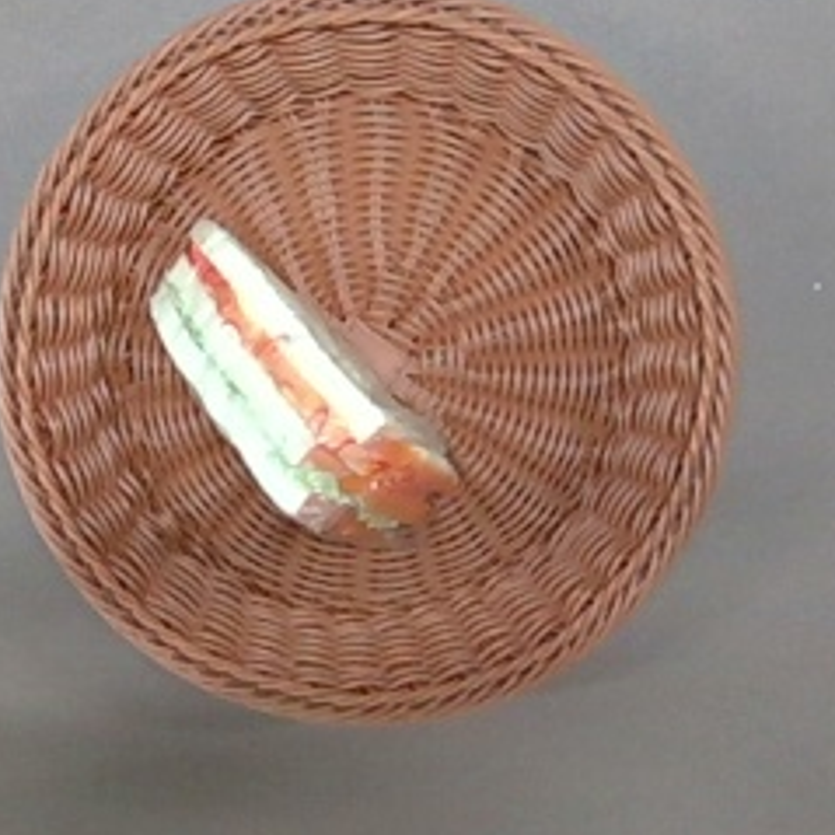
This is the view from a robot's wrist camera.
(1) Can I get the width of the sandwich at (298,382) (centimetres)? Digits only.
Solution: 5.3
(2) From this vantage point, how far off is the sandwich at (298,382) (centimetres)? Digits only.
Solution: 48.6
